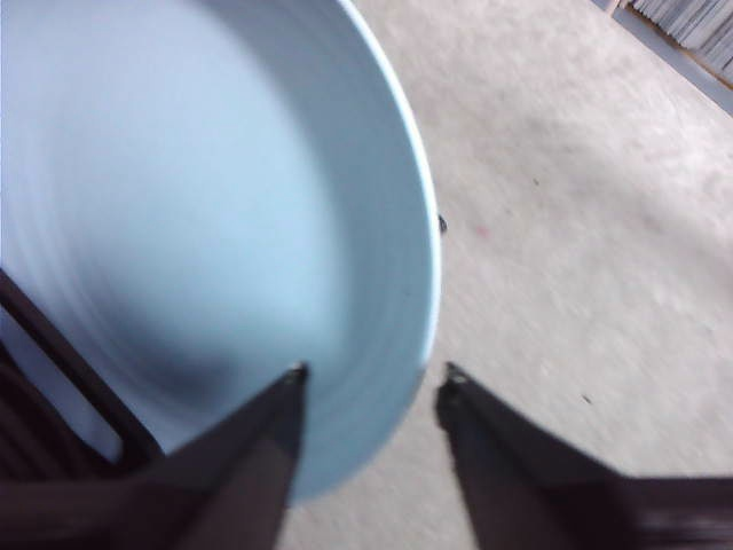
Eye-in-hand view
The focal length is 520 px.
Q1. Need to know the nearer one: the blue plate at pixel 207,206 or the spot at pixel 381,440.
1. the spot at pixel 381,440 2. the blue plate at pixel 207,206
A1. 1

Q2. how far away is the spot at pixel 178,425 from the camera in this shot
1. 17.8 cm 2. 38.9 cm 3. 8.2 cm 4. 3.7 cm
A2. 1

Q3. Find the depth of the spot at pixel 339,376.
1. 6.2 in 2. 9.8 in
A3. 1

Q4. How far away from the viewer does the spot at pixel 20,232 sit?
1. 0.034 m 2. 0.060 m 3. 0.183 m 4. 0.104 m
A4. 3

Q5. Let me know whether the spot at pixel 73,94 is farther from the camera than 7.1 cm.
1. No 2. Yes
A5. 2

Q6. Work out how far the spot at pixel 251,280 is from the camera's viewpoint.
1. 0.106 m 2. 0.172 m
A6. 2

